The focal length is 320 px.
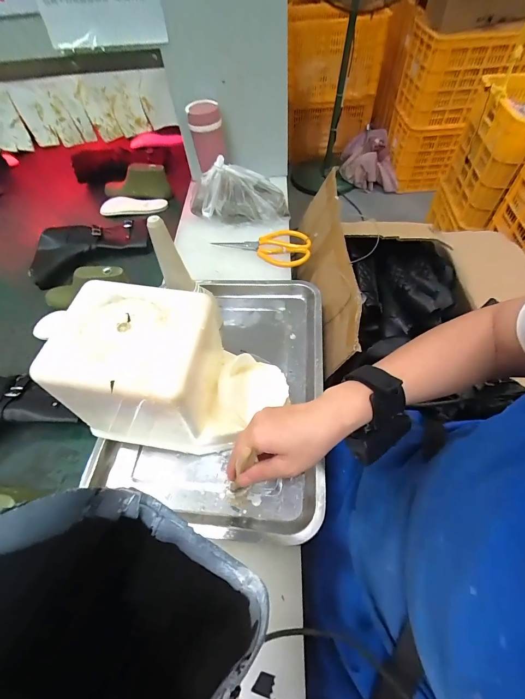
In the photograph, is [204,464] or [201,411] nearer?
[201,411]

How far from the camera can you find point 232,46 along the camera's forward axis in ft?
1.88

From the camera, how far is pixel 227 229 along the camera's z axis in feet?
2.24

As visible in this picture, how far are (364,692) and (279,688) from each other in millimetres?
93

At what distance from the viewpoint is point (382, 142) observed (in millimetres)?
2277

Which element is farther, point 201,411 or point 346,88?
point 346,88

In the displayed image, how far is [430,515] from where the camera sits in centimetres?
24.5

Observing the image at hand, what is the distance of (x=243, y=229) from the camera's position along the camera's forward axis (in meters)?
0.67

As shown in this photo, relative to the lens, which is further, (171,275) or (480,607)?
(171,275)

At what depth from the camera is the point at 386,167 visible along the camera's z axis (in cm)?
209.9

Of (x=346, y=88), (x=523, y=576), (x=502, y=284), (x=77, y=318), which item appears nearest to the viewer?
(x=523, y=576)

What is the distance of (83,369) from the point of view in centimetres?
28.4

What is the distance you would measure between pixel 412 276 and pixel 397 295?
0.06 m

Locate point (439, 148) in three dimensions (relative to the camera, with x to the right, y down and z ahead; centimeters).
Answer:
(113.7, -129.1, 202.4)

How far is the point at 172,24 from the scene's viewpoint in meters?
0.62

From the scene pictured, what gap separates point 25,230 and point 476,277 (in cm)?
114.2

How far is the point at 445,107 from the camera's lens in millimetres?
1877

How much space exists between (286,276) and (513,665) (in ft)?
1.71

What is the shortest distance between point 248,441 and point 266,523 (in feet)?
0.42

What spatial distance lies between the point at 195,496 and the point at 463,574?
11.22 inches

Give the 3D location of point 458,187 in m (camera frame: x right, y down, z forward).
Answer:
(0.856, -0.710, 1.380)

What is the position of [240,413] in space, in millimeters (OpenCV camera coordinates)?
(-25, 75, 366)

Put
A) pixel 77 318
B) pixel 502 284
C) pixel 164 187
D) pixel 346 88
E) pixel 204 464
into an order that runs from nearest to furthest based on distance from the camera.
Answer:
1. pixel 77 318
2. pixel 204 464
3. pixel 502 284
4. pixel 164 187
5. pixel 346 88
